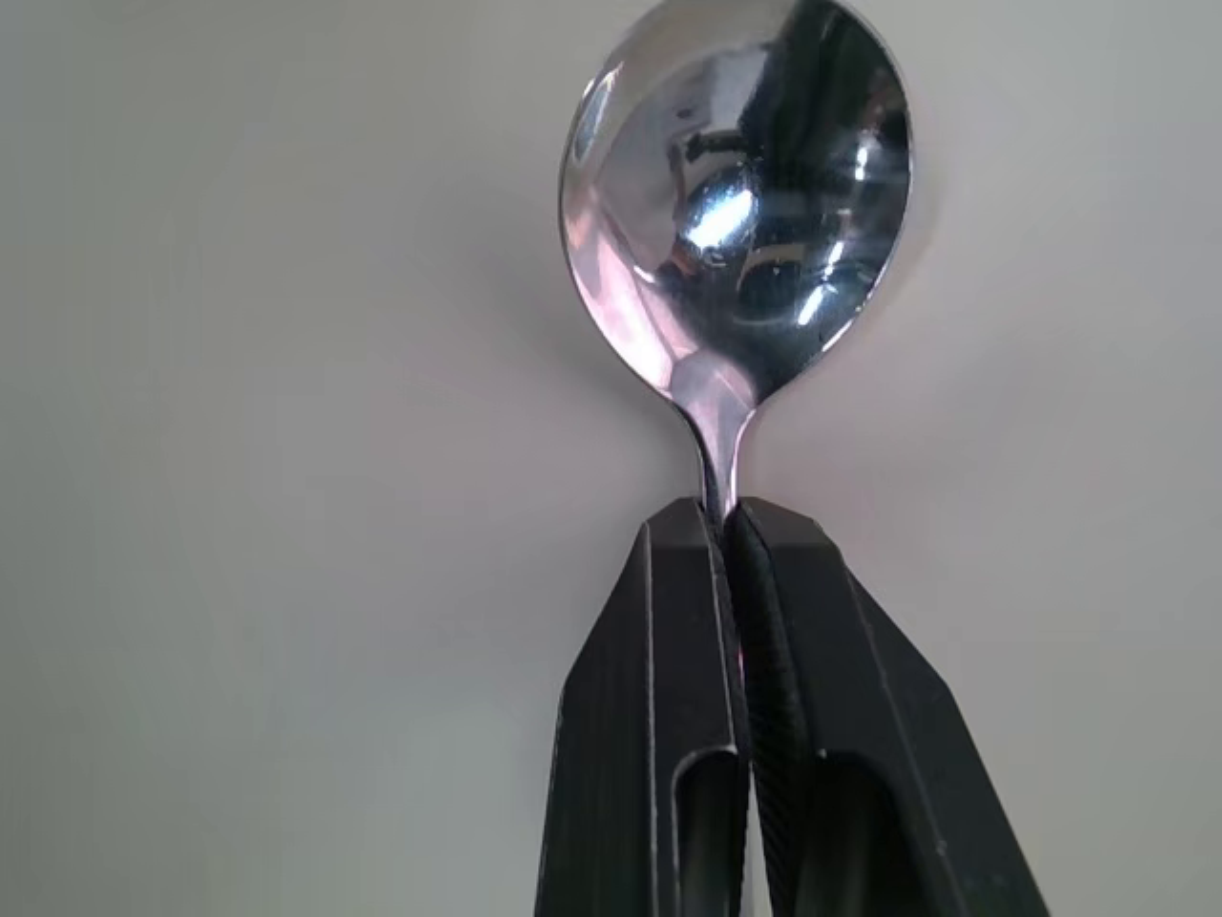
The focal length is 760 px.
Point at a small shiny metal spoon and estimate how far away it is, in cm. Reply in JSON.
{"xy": [736, 180], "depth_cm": 9.5}
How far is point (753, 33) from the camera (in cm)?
9.4
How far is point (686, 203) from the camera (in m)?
0.096
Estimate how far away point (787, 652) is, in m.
0.065
